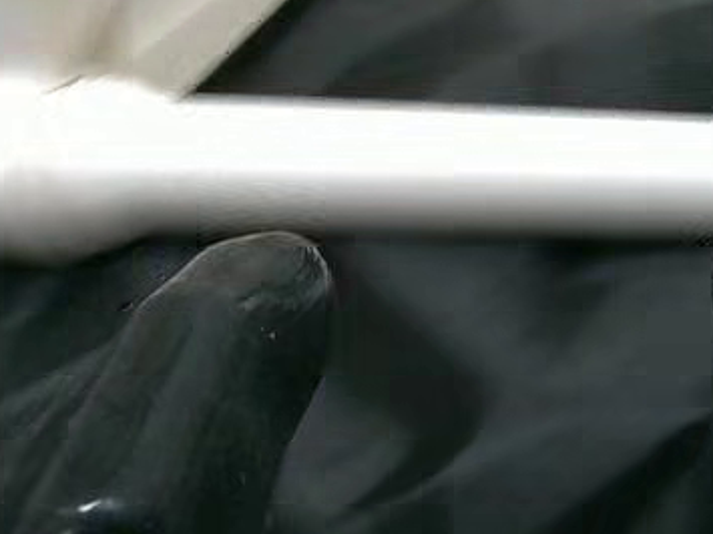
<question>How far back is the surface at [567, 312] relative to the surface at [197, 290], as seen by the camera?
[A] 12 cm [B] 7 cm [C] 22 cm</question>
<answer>[A]</answer>
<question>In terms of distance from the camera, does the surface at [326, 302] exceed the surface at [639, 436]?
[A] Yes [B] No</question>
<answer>[B]</answer>
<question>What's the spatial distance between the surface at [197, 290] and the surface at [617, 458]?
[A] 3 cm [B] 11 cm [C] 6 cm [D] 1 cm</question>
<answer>[B]</answer>
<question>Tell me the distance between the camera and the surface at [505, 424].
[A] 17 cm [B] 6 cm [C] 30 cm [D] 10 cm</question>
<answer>[A]</answer>
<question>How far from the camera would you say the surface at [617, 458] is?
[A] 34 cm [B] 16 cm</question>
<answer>[B]</answer>
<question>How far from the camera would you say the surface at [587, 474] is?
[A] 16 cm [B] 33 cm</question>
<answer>[A]</answer>
